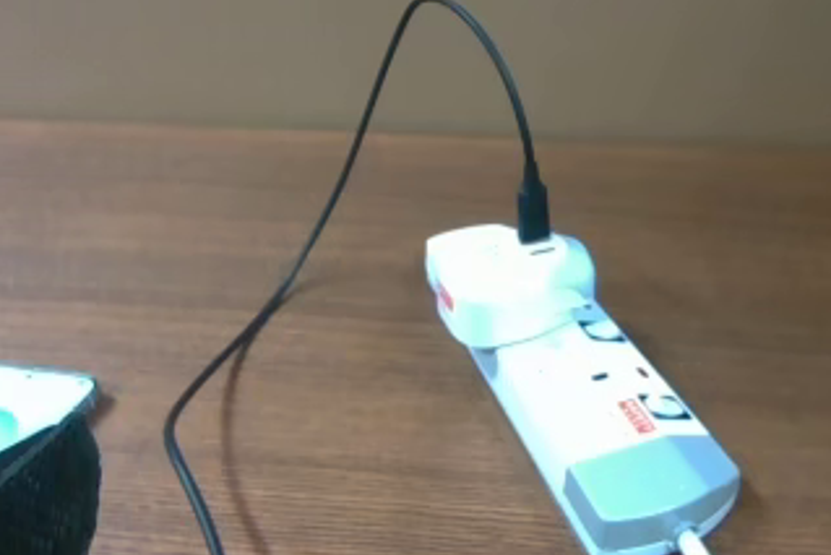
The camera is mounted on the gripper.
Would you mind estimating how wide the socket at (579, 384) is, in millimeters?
Around 66 mm across.
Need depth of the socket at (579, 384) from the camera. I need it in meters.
I'd say 0.354 m.
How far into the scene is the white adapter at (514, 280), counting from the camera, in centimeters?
That's 36.8 cm.
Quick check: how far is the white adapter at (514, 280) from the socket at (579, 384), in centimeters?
Roughly 5.2 cm in a straight line.
